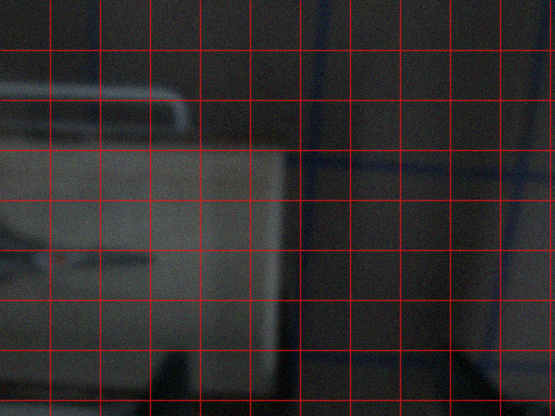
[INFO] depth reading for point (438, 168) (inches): 18.0
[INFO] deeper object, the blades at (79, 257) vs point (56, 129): blades at (79, 257)
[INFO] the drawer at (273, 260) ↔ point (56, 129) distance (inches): 7.2
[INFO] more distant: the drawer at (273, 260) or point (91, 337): point (91, 337)
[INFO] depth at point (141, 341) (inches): 14.2
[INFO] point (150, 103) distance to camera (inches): 17.4
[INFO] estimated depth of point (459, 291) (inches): 19.0
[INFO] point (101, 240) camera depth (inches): 13.8
